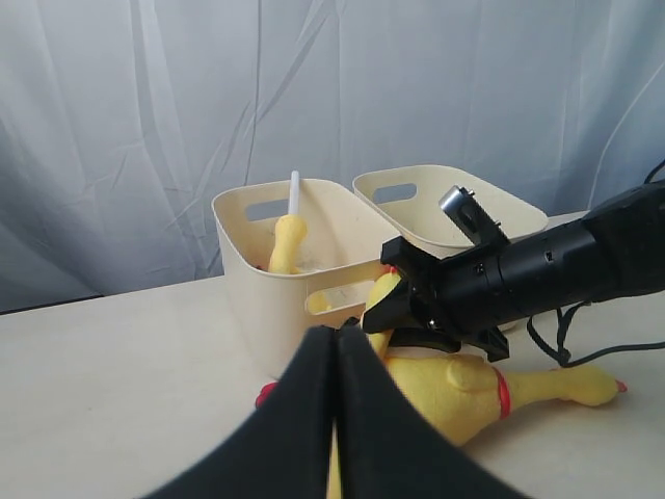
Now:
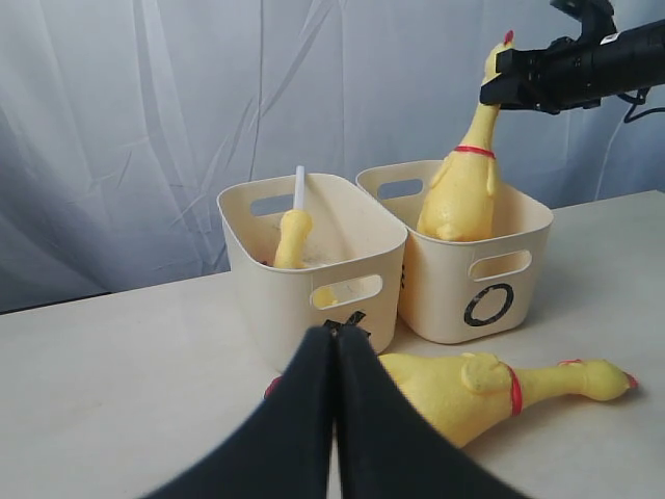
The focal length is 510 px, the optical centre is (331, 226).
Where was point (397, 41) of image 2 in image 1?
[393, 48]
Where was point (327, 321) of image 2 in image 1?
[322, 326]
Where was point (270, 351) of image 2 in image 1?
[263, 356]
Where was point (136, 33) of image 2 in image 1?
[133, 37]
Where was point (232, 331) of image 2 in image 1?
[224, 335]
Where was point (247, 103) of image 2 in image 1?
[243, 108]
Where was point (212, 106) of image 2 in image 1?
[208, 110]
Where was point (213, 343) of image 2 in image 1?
[206, 347]
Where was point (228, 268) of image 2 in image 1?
[221, 272]
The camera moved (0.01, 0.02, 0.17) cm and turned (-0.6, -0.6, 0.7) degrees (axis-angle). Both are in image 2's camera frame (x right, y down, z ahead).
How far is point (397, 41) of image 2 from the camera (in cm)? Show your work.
In image 1: (393, 48)
Lens distortion: small
Without the rotation = (393, 48) rotated by (0.6, 0.6, -0.7) degrees = (396, 41)
Disparity in x = 396 − 397 = -1 px, too small to triangulate
Estimated depth ≈ 82.4 cm
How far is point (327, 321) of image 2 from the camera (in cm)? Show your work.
In image 1: (322, 326)
Lens distortion: small
Without the rotation = (322, 326) rotated by (0.6, 0.6, -0.7) degrees = (329, 321)
Disparity in x = 329 − 327 = 2 px, too small to triangulate
Estimated depth ≈ 51.8 cm
